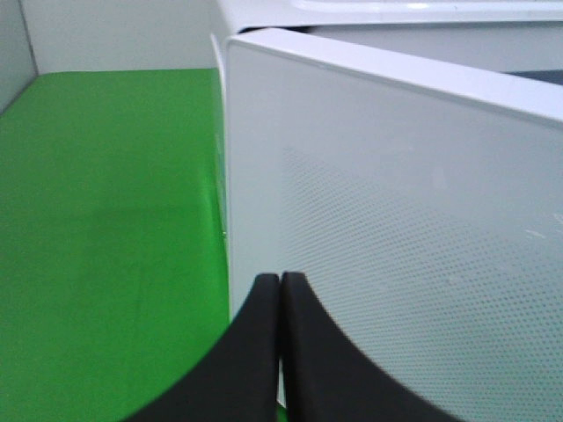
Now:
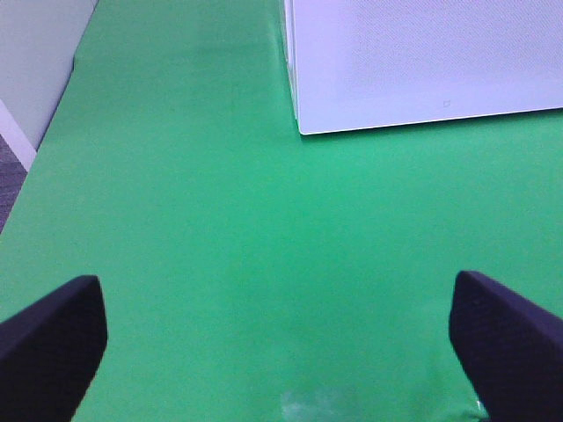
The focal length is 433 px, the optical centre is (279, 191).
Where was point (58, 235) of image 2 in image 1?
out of view
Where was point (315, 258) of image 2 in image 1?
out of view
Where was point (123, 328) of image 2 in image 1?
out of view
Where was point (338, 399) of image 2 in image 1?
out of view
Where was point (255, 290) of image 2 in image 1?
out of view
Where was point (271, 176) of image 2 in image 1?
out of view
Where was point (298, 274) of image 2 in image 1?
out of view
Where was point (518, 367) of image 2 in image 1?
on the gripper
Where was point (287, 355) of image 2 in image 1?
out of view
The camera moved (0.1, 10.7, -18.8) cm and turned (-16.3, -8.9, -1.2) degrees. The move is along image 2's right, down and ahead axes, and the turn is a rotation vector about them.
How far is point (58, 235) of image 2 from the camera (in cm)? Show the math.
In image 1: out of view, so can't triangulate
Depth by eye ≈ 48.8 cm
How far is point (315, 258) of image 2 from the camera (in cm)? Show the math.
In image 1: out of view, so can't triangulate
Depth by eye ≈ 43.7 cm
